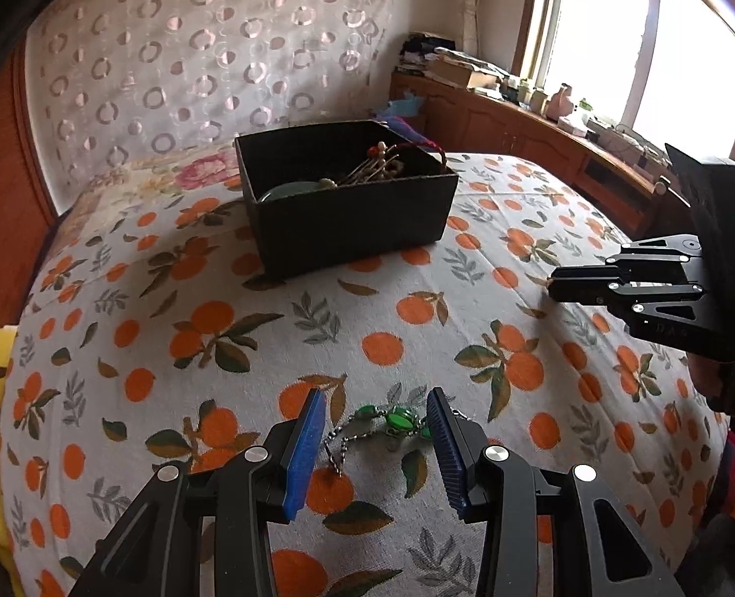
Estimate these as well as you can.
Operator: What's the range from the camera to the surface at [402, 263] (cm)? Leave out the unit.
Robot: 20.1
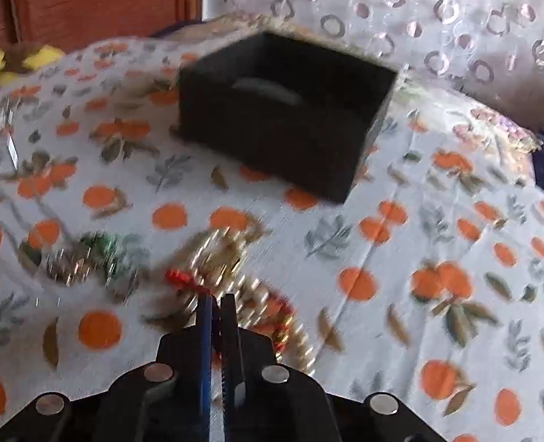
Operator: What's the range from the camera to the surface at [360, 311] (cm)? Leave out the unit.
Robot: 16.6
